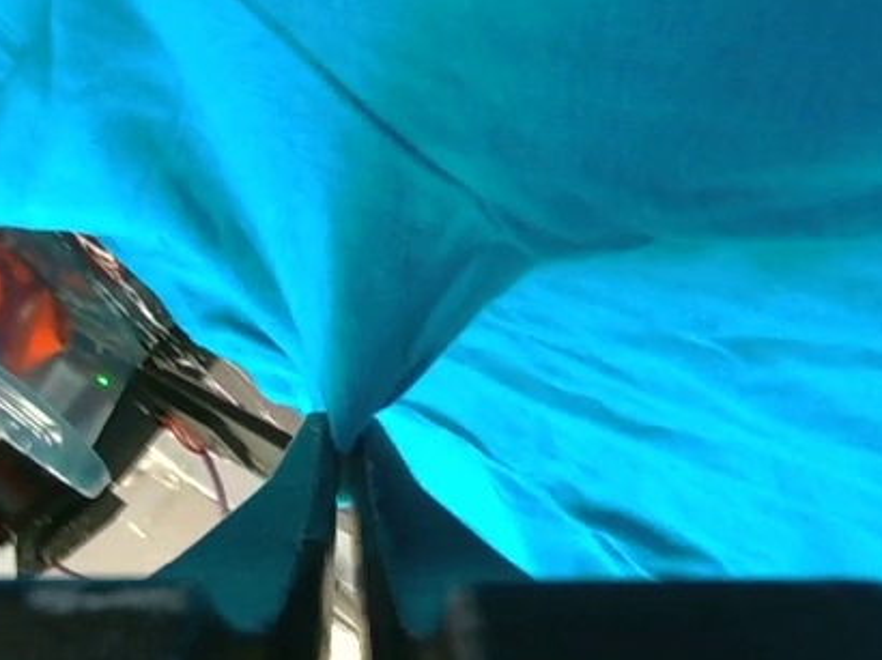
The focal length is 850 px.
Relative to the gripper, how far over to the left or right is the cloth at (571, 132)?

Right by 32mm

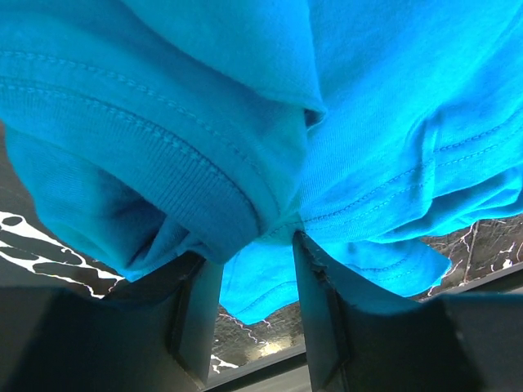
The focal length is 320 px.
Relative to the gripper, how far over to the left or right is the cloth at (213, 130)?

Left by 11mm

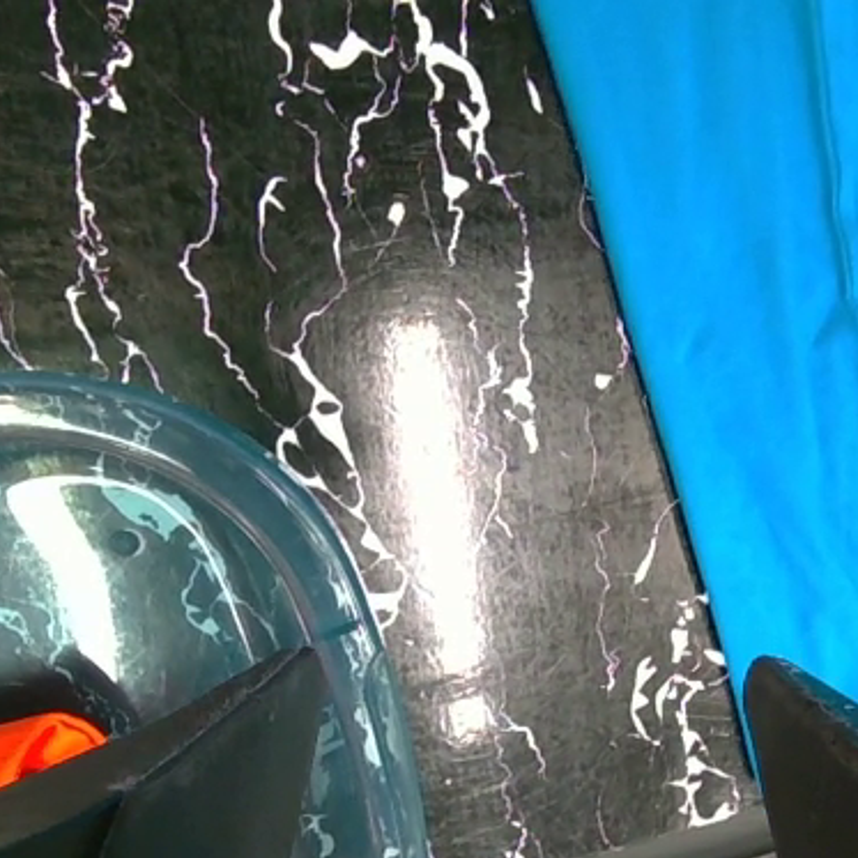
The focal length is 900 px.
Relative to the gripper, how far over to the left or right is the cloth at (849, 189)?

Right by 112mm

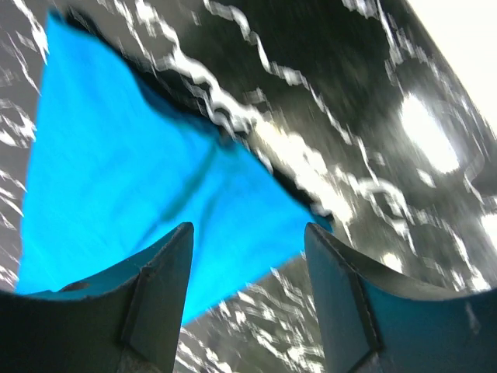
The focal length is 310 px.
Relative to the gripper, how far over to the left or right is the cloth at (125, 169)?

Left by 93mm

